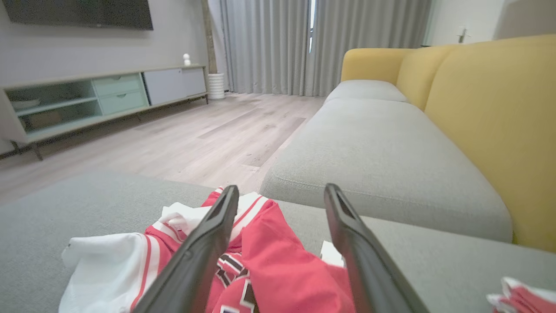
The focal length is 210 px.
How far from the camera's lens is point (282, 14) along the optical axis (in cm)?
306.4

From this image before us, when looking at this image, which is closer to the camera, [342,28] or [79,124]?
[79,124]

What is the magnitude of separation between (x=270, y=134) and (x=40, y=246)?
5.249 feet

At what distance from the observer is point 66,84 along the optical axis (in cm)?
167.1

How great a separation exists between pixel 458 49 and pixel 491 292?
1.270 metres

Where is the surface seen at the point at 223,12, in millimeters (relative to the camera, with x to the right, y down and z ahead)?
(-847, -2519, 3295)

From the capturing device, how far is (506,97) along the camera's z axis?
1.775ft

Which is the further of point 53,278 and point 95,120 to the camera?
point 95,120

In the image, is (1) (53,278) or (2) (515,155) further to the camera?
(2) (515,155)

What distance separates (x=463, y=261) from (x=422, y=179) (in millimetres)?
254

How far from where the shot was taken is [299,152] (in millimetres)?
619

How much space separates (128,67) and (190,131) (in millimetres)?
1076

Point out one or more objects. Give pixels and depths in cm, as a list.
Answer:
- garment (278,256): 20.3 cm

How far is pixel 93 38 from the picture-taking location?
5.956 feet

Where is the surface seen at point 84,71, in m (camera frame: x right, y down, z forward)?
(-1.695, -0.896, 1.804)

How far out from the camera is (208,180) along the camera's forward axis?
1.164 meters

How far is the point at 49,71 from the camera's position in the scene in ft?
5.169

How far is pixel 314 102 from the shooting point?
9.535 feet
